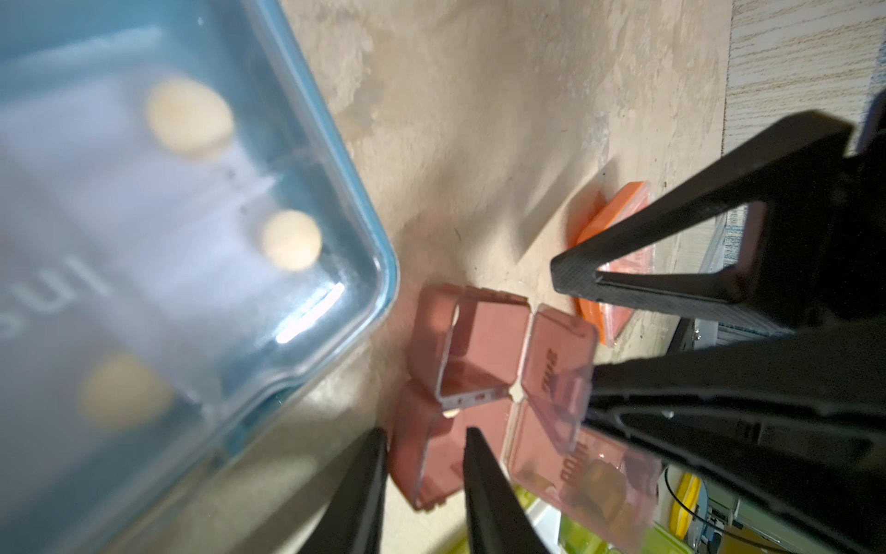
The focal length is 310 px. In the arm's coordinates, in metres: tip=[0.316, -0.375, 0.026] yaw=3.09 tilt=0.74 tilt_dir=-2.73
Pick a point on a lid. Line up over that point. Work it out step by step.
Lid: pixel (632, 199)
Going straight down, the gripper lands at: (428, 444)
Error right in the image: about 0.132 m
Error up in the image: about 0.072 m
Image right, in the arm's axes = (cos(yaw), sin(yaw)) = (cos(3.09), sin(3.09)) = (-0.999, 0.052)
Image up, in the arm's axes = (-sin(yaw), cos(yaw)) = (-0.052, -0.999)
Move = error right * image right + error up * image up = 0.132 * (-0.999, 0.052) + 0.072 * (-0.052, -0.999) = (-0.136, -0.065) m
New position = tip + move = (0.316, -0.375) + (-0.136, -0.065) = (0.180, -0.440) m
Length of the move = sqrt((-0.136)^2 + (-0.065)^2) = 0.151 m
Lined up to begin with (within 0.02 m)? 0.151 >= 0.02, so no
